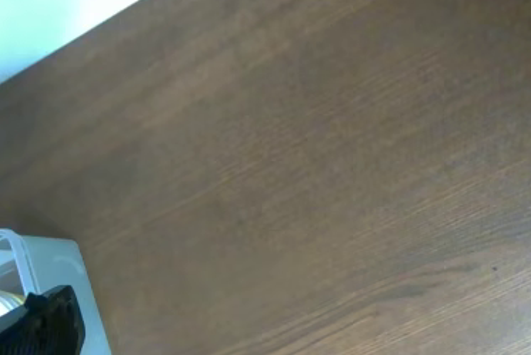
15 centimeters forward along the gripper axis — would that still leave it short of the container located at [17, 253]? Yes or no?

Yes.

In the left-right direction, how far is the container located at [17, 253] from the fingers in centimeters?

Left by 24.9 centimeters.

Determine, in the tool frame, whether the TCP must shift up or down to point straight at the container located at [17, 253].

Down.

